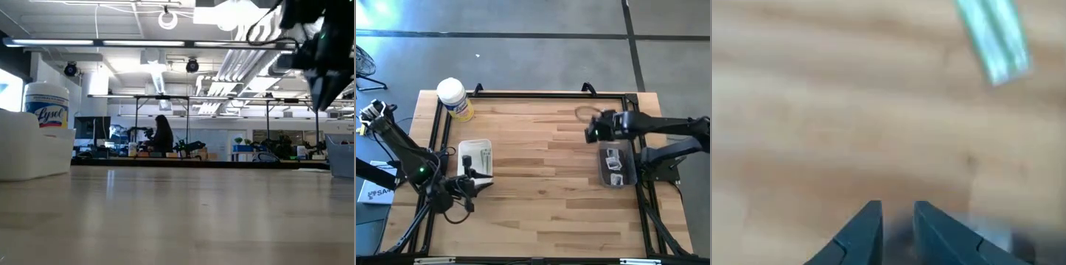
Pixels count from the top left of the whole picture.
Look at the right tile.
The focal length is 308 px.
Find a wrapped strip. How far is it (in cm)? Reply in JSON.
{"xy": [991, 32], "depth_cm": 25.0}
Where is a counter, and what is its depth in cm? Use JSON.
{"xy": [753, 131], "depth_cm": 24.2}
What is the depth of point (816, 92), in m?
0.24
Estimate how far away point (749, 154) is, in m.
0.24
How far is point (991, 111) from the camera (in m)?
0.25
